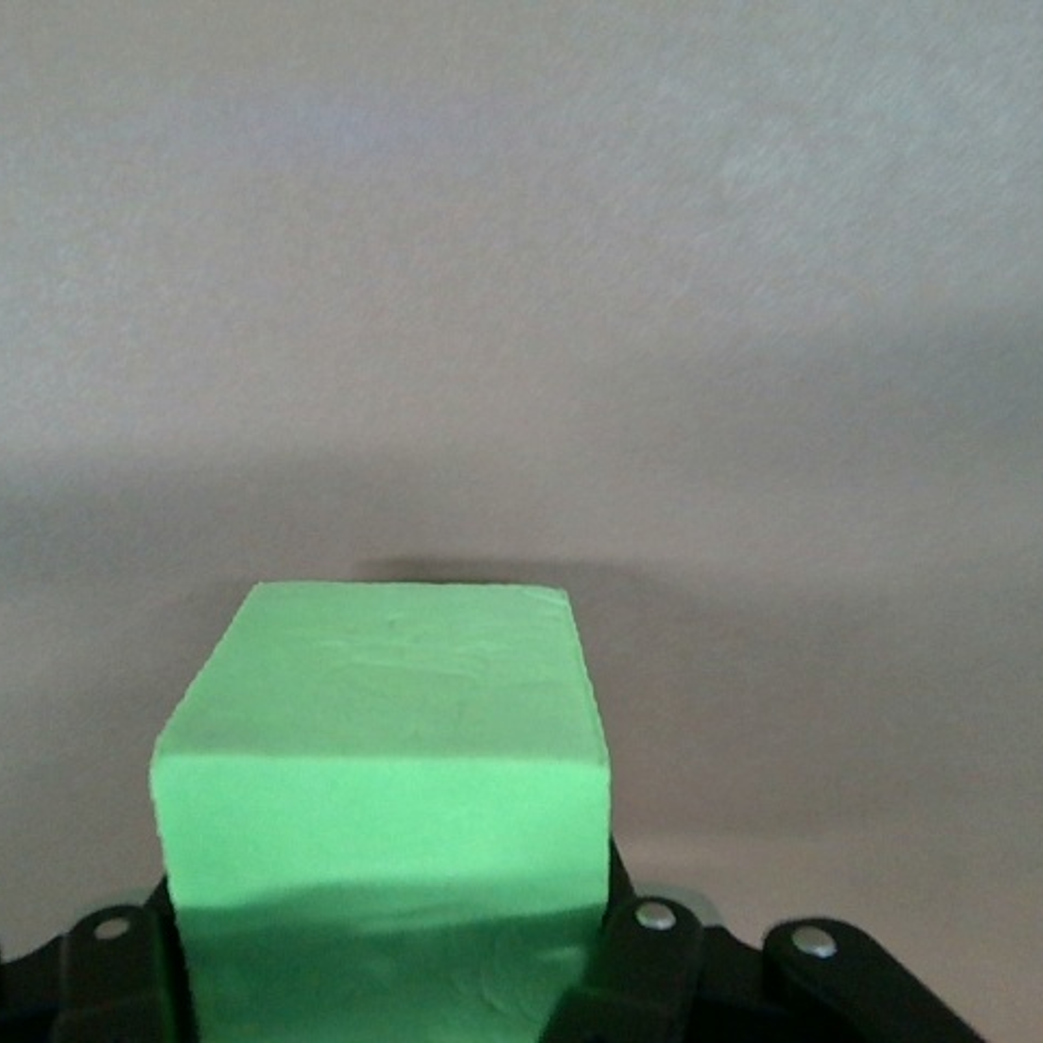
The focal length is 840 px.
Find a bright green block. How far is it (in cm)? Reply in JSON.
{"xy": [379, 776], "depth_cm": 10.5}
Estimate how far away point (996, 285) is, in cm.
17.5
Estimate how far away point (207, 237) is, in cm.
17.8
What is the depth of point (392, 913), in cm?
10.9
